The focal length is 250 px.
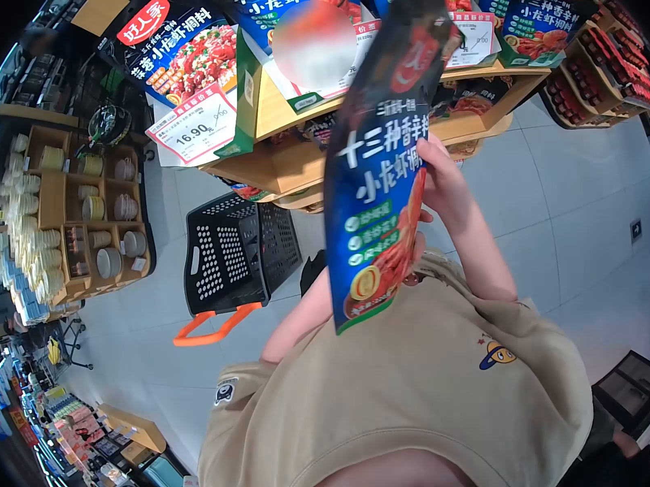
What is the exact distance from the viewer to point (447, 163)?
0.676 ft

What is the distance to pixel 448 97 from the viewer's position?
453 millimetres

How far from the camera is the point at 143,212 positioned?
1808mm

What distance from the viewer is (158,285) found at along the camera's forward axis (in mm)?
1724

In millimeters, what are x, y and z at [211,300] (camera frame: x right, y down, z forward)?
(-529, 258, 1054)

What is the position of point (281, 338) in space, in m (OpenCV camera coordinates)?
(-0.067, 0.144, 0.354)

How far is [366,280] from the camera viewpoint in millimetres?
185

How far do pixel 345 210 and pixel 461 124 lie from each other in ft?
2.372

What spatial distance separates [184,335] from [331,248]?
0.790 m

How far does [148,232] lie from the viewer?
1772 millimetres

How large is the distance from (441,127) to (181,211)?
1.850m

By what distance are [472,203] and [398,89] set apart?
17.1cm

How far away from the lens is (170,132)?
0.989 feet

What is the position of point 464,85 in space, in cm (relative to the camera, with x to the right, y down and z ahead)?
(34.5, -40.2, 46.1)

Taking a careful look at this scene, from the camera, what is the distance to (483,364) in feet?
0.530

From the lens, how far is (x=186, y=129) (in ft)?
1.015
